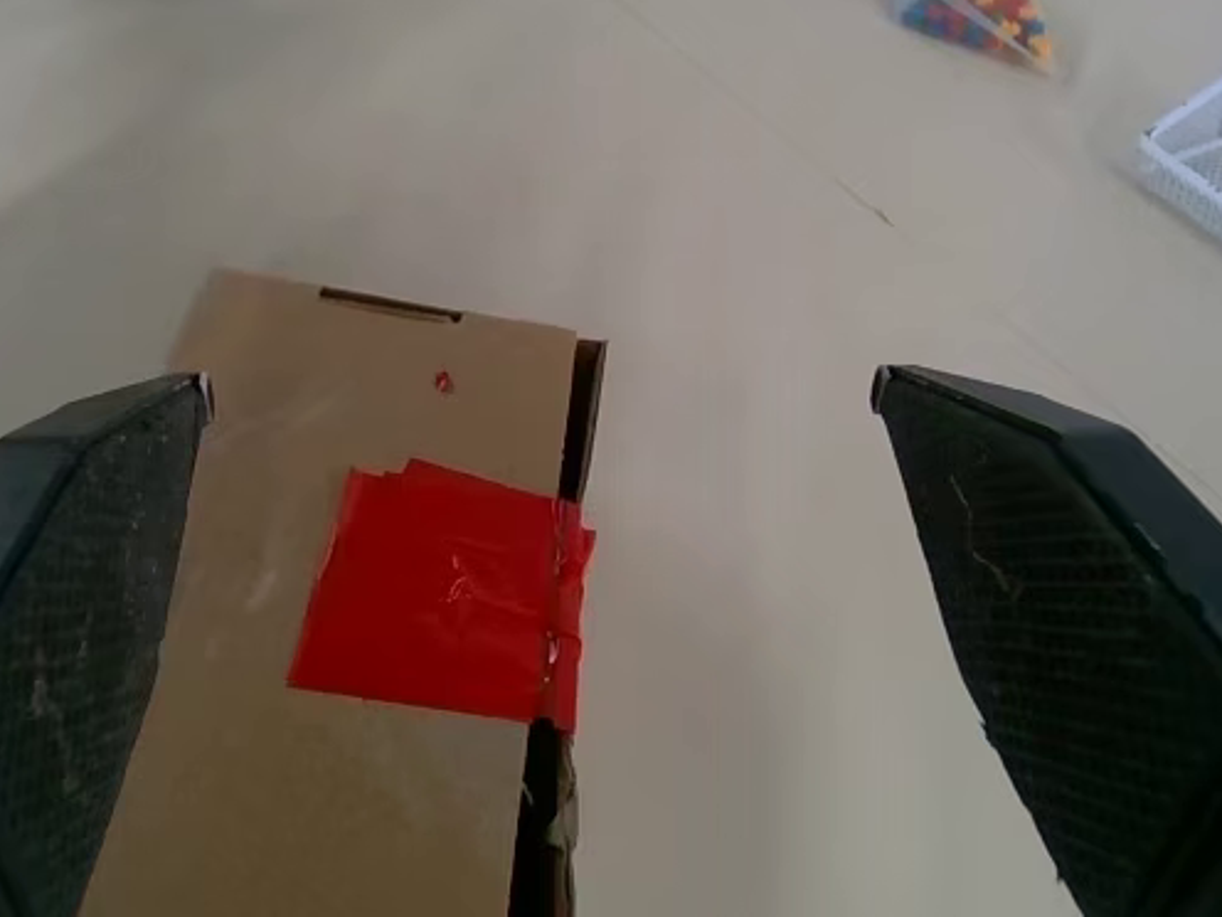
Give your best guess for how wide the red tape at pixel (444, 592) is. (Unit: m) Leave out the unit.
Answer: 0.050
